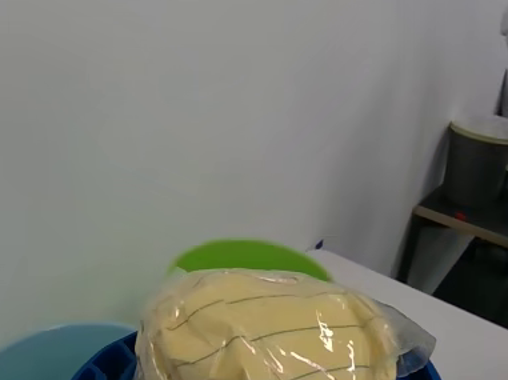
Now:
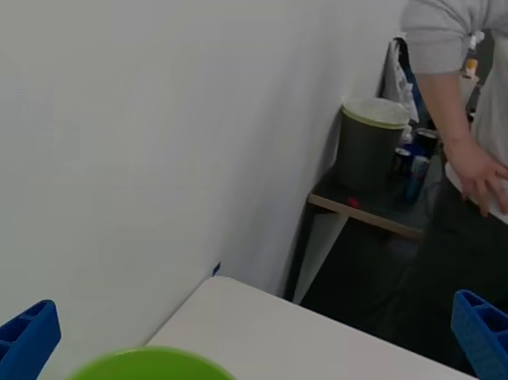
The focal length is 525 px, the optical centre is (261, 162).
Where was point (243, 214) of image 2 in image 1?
[346, 200]
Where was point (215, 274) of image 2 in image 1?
[318, 248]
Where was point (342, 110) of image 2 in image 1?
[450, 126]
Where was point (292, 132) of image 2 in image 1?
[396, 134]
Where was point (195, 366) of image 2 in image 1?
[292, 259]
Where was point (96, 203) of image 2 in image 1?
[221, 143]
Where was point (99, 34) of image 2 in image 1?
[231, 4]
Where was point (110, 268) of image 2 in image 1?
[228, 206]
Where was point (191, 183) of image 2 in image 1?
[299, 152]
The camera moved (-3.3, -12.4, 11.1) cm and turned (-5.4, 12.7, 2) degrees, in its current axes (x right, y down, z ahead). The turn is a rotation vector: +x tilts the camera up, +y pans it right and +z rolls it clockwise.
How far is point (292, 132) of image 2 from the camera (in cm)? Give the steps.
Match in image 1: (396, 134)
Lens distortion: small
Corrected for the turn = (396, 134) rotated by (5.4, -12.7, -2) degrees = (276, 83)
Disparity in y = 83 - 132 = -49 px
Pixels from centre = 83 - 162 = -79 px
Depth = (focal length · move down - pixels from centre · move ahead) / disparity = (525 · (-12.4) - (-79) · 11.1) / (-49) = (-6510 - (-876.9)) / (-49) = -5633.1 / (-49) = 115.0 cm
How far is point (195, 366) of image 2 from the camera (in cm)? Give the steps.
Match in image 1: (292, 259)
Lens distortion: small
Corrected for the turn = (292, 259) rotated by (5.4, -12.7, -2) degrees = (178, 210)
Disparity in y = 210 - 366 = -156 px
Pixels from centre = 210 - 162 = 48 px
Depth = (focal length · move down - pixels from centre · move ahead) / disparity = (525 · (-12.4) - 48 · 11.1) / (-156) = (-6510 - 532.8) / (-156) = -7042.8 / (-156) = 45.1 cm
